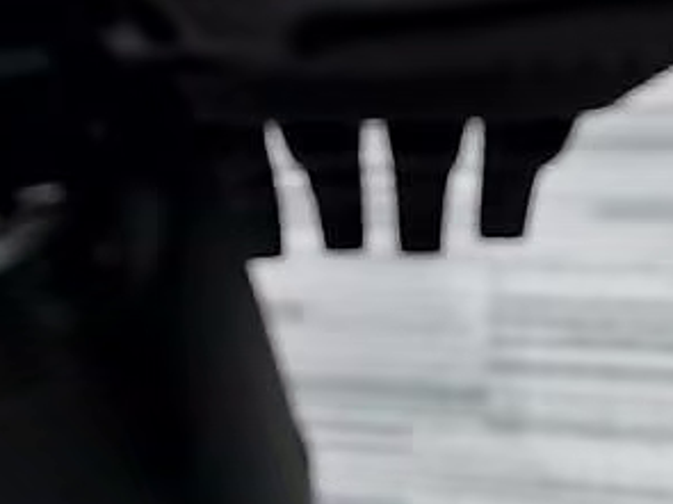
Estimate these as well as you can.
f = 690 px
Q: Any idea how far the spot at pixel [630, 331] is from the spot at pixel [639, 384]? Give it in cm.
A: 5
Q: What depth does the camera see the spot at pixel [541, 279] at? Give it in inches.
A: 25
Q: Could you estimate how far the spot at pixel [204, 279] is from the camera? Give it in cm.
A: 7
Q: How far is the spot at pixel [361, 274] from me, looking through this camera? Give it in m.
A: 0.69
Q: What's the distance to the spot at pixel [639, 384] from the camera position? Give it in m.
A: 0.58
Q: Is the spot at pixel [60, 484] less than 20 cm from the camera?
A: yep
